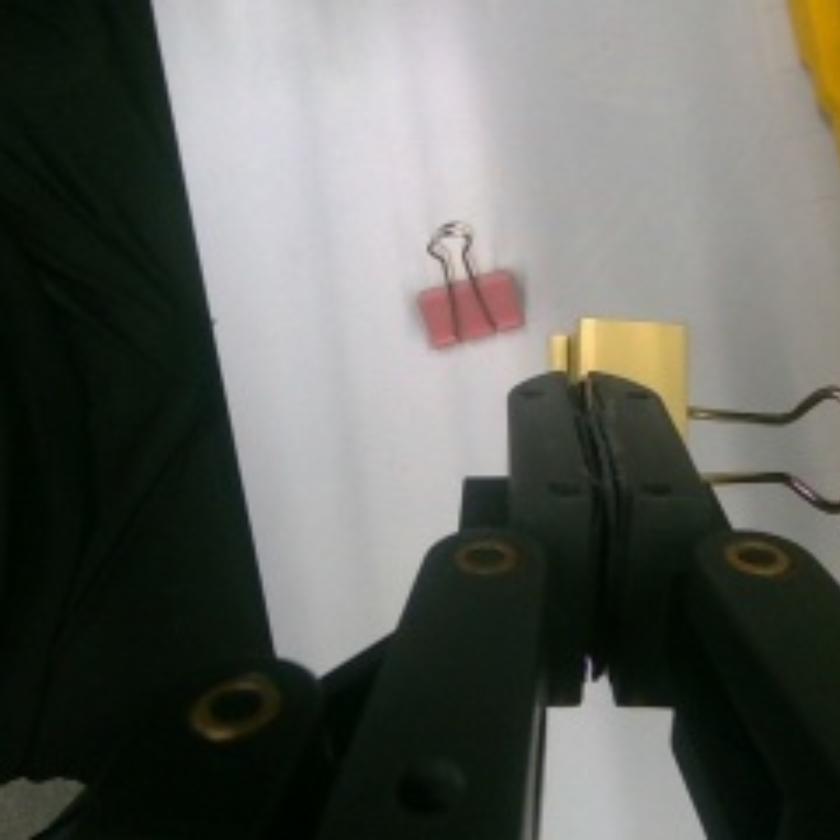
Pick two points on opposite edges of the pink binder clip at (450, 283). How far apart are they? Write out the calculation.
Physical size ≈ 3.7 cm
Edge pixels: (422, 291), (503, 269)
Size in the image = √((503 - 422)² + (291 - 269)²) = 84 px
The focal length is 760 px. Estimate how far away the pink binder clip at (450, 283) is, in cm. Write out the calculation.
Depth = focal length × physical size / size in the image = 760 × 3.7 / 84 = 33.5 cm
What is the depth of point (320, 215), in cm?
35.3
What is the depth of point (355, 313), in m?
0.352
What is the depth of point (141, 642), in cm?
42.5
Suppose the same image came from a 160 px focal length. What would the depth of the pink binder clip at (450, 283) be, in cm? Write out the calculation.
Depth = focal length × physical size / size in the image = 160 × 3.7 / 84 = 7.0 cm
